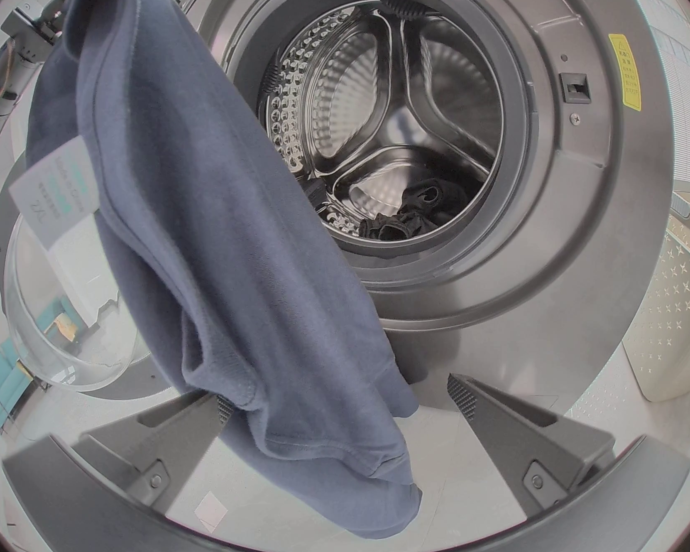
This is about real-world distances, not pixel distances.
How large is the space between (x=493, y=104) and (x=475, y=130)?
0.06 m

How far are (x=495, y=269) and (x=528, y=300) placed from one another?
1.78 inches

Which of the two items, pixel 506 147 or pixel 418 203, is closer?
pixel 506 147

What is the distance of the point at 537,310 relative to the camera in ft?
0.54

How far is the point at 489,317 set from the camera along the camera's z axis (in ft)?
0.64

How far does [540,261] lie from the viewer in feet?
0.47

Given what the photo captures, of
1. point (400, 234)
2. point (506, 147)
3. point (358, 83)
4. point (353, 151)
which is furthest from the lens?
point (353, 151)

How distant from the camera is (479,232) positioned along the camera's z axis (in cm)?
15.8

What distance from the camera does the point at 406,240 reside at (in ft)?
0.91

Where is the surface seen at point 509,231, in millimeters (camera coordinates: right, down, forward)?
(133, -35, 147)

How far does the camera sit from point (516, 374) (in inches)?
8.64

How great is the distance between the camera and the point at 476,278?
7.32 inches

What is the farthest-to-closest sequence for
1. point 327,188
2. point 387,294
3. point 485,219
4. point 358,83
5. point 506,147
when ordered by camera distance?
1. point 327,188
2. point 358,83
3. point 387,294
4. point 485,219
5. point 506,147

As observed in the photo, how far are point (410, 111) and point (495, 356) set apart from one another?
16.74 inches

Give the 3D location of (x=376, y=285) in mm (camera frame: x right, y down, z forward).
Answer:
(36, 11, 247)

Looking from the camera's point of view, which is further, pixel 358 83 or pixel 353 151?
pixel 353 151

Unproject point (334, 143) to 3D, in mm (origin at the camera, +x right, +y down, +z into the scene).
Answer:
(-24, -314, 458)

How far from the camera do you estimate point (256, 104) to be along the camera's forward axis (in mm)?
223

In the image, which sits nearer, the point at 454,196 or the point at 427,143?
the point at 454,196

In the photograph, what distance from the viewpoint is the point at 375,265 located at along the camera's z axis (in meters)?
0.25

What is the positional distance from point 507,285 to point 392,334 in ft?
0.51

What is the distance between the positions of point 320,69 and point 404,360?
587mm

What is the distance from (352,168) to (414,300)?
1.224 ft
